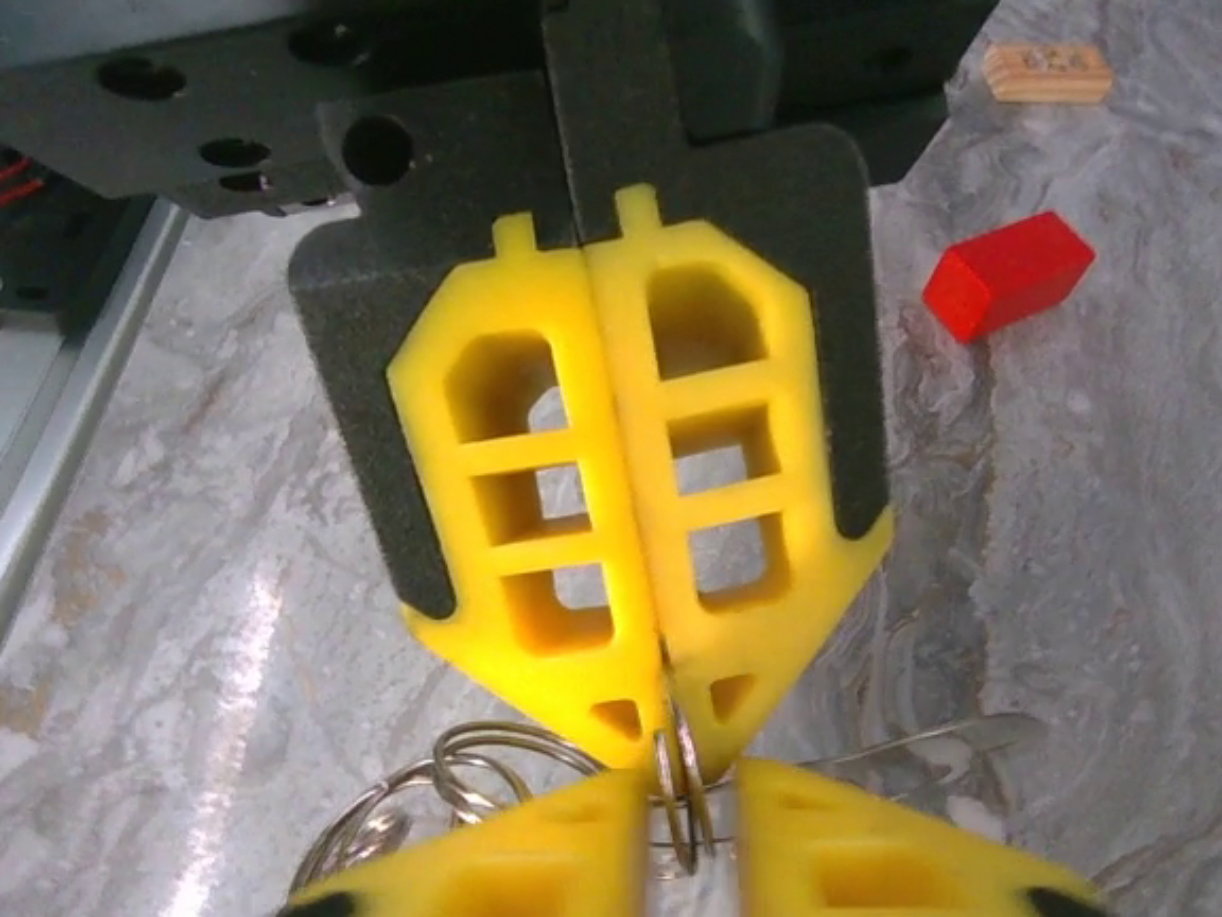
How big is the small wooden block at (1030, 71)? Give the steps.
Actual size ≈ 6.7 cm
Opposite edges: (983, 70), (1112, 75)
Size in the image = √((1112 - 983)² + (75 - 70)²) = 129 px
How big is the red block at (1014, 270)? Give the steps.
Actual size ≈ 6.8 cm
Opposite edges: (928, 306), (1085, 242)
Size in the image = √((1085 - 928)² + (306 - 242)²) = 170 px
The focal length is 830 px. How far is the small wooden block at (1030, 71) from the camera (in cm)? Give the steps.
Distance = focal length × actual size / size in the image = 830 × 6.7 / 129 = 43.1 cm
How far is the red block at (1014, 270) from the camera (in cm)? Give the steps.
Distance = focal length × actual size / size in the image = 830 × 6.8 / 170 = 33.2 cm
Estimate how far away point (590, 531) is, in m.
0.084
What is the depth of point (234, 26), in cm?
6.7
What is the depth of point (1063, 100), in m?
0.436
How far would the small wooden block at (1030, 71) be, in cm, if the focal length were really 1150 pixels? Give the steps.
Distance = focal length × actual size / size in the image = 1150 × 6.7 / 129 = 59.7 cm
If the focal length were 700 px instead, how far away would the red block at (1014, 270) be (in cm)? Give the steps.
Distance = focal length × actual size / size in the image = 700 × 6.8 / 170 = 28.0 cm
